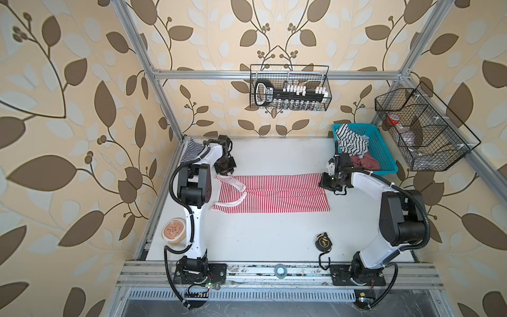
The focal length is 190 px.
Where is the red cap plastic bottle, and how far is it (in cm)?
(405, 133), 71.5 cm
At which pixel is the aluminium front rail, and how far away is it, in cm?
(130, 274), 76.8 cm
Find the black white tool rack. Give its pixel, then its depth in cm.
(289, 96), 85.7 cm
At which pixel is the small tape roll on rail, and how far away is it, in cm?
(281, 271), 76.5 cm
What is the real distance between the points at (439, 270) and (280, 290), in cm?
63.1
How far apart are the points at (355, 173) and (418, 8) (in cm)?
69.3
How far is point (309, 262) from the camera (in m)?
0.789
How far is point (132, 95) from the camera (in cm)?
82.5
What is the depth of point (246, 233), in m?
0.860
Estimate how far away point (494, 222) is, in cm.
57.8
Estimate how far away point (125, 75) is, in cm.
79.2
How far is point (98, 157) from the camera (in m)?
0.657
